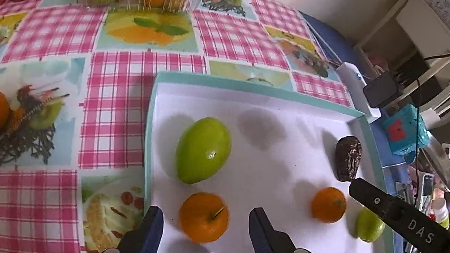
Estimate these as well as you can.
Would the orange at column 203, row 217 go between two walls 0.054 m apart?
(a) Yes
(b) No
a
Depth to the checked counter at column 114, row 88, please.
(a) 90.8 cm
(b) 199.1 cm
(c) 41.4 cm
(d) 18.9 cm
d
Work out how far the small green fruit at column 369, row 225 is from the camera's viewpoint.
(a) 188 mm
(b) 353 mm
a
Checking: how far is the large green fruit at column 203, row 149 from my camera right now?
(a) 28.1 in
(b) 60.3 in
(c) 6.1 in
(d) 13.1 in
c
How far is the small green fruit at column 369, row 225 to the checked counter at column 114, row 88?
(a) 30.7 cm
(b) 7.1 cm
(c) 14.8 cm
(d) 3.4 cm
a
